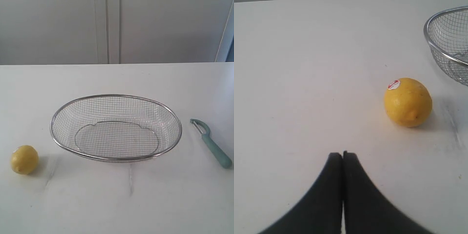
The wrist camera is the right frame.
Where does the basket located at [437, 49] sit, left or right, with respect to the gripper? Right.
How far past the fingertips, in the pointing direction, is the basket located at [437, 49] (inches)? 8.6 in.
